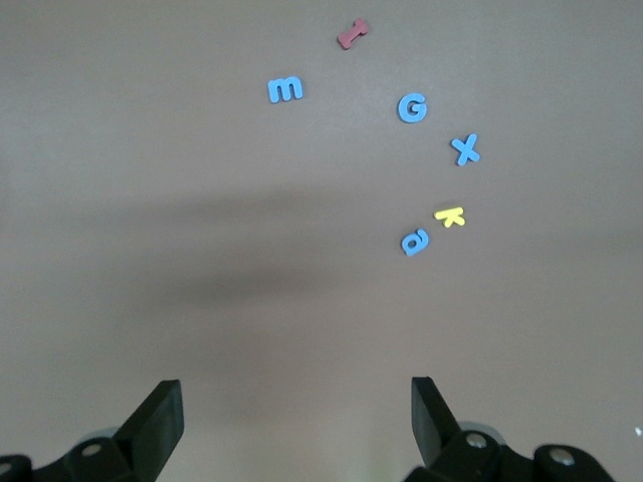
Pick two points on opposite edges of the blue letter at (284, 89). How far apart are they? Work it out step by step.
Actual size: about 3.8 cm
Edge pixels: (268, 92), (302, 86)
Size in the image = sqrt((302 - 268)^2 + (92 - 86)^2) = 35 px
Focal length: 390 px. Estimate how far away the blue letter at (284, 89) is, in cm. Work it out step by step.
Depth = focal length * actual size / size in the image = 390 * 3.8 / 35 = 42.3 cm
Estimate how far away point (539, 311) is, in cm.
50.5
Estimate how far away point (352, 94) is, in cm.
44.1
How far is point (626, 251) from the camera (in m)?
0.48
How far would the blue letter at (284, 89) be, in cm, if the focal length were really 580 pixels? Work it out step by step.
Depth = focal length * actual size / size in the image = 580 * 3.8 / 35 = 63.0 cm
